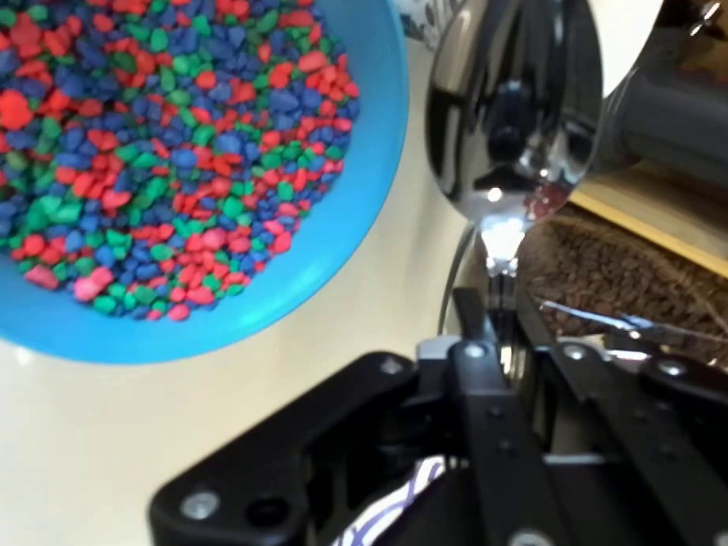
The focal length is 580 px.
Checking the spot at pixel (683, 390) against the spoon located at (513, 103), the one with less depth is the spot at pixel (683, 390).
Checking the spot at pixel (217, 482) against the spot at pixel (15, 120), the one with less depth is the spot at pixel (217, 482).
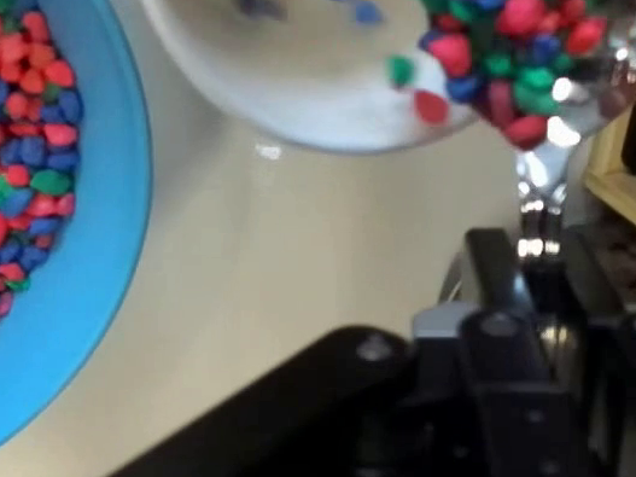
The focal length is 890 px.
Checking the blue bowl located at (95, 168) against the white cup located at (296, 126), the one with less depth is the white cup.
Checking the spot at pixel (200, 350) against the spot at pixel (352, 80), the one with less depth is the spot at pixel (352, 80).
